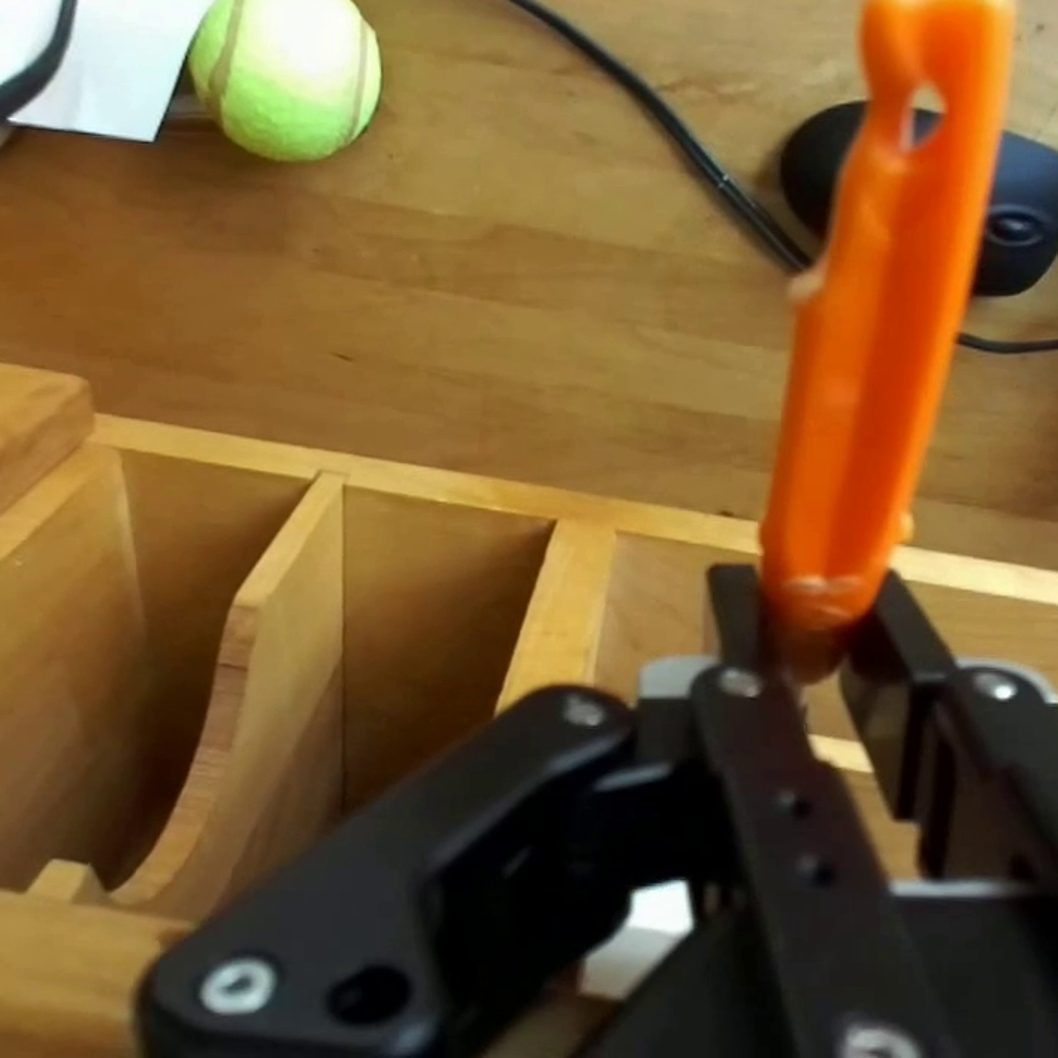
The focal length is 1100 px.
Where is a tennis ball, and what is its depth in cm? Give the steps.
Position in the image: (281, 59)
Endpoints: (190, 71), (378, 71)
Size in the image = 378 - 190 = 188 px
Real size ≈ 6.2 cm
Depth = focal length × real size / size in the image = 1100 × 6.2 / 188 = 36.3 cm
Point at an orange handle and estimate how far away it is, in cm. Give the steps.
Position in the image: (885, 286)
Endpoints: (798, 282), (961, 322)
Size in the image = √((961 - 798)² + (322 - 282)²) = 168 px
Real size ≈ 2.0 cm
Depth = focal length × real size / size in the image = 1100 × 2.0 / 168 = 13.1 cm
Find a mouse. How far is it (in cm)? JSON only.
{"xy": [1039, 174], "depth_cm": 38.8}
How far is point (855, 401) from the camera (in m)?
0.137
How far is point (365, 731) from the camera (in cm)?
37.2
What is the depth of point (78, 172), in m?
0.450
